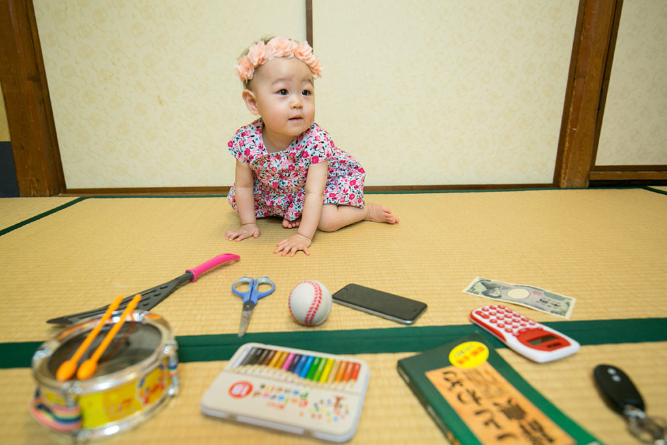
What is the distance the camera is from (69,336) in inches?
20.3

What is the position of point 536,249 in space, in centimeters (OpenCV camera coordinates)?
(57, 8, 106)

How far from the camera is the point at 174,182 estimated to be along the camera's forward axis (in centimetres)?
181

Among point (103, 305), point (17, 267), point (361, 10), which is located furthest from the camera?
point (361, 10)

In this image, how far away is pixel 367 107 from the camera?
177 cm

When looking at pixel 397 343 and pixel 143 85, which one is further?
pixel 143 85

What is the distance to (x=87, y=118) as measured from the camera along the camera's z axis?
5.64 feet

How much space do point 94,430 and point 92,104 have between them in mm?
1686

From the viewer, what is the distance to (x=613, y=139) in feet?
6.14

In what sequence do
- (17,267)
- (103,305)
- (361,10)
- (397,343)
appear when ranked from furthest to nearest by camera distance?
(361,10), (17,267), (103,305), (397,343)

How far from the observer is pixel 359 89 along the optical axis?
1.74 metres

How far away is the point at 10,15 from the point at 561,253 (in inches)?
87.4

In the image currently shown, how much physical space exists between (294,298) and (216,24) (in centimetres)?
144

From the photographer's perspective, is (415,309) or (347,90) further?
(347,90)

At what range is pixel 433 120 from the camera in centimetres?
182

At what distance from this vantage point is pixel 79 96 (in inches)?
66.7

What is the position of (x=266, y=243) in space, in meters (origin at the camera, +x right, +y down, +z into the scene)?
(-0.20, 0.06, 1.12)

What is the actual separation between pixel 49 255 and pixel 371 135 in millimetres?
1335

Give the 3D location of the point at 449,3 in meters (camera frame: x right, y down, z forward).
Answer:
(0.52, -0.98, 1.67)

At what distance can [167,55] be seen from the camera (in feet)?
5.42

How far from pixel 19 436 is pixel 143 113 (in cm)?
154

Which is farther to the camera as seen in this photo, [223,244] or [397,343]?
[223,244]

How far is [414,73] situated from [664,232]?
3.72 ft
